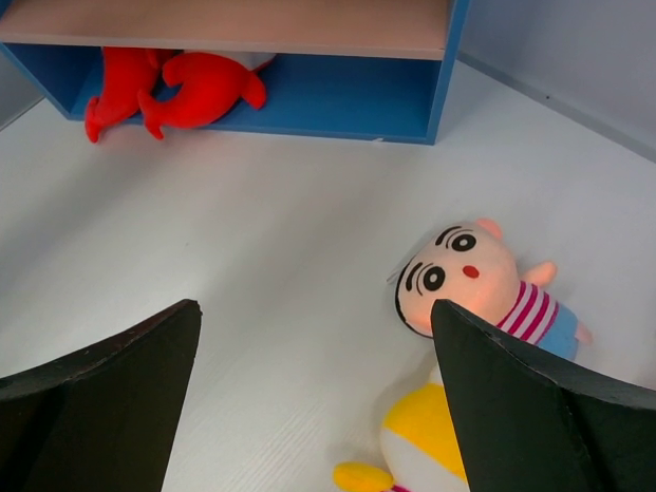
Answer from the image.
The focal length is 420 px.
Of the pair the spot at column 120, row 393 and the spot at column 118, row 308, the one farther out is the spot at column 118, row 308.
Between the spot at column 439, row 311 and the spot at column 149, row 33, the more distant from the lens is the spot at column 149, row 33.
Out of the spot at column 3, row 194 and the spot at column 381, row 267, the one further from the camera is the spot at column 3, row 194.
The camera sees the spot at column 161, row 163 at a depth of 53.5 cm.
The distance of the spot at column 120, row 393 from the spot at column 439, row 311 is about 9.9 cm.
